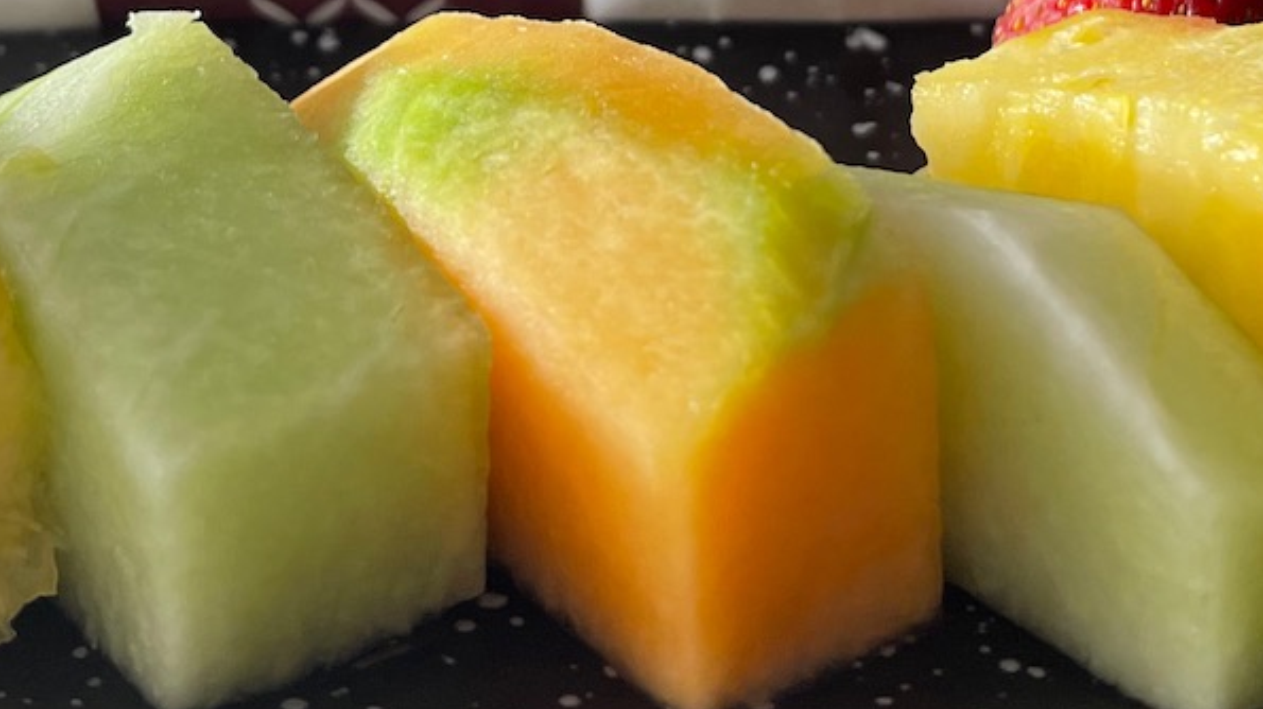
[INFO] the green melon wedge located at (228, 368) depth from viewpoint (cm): 23.5
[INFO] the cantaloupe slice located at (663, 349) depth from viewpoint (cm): 23.1
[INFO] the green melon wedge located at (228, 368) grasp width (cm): 3.1
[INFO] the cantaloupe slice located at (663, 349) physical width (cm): 3.3
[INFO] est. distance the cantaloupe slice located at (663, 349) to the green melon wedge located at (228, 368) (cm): 3.2
